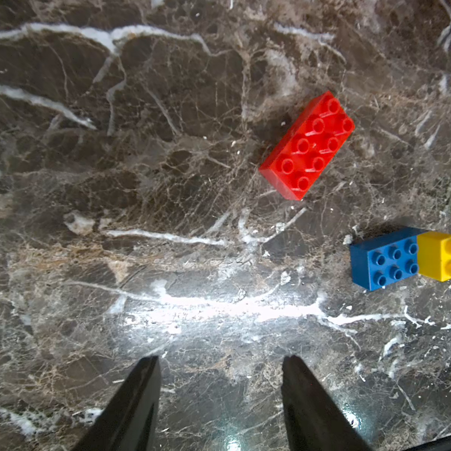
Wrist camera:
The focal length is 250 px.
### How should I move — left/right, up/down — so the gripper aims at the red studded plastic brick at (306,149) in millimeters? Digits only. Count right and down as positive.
[56, -55]

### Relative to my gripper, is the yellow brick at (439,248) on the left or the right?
right

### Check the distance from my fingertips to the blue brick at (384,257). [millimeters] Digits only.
163

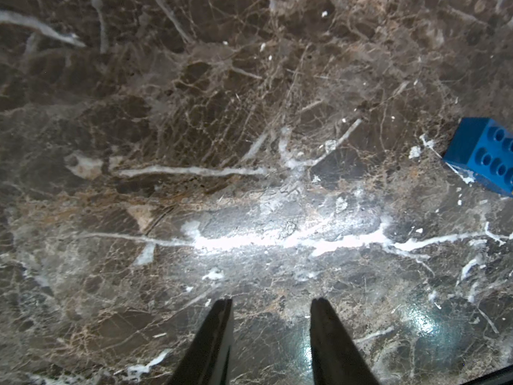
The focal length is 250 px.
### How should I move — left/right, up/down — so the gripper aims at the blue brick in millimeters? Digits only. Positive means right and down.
[139, -26]

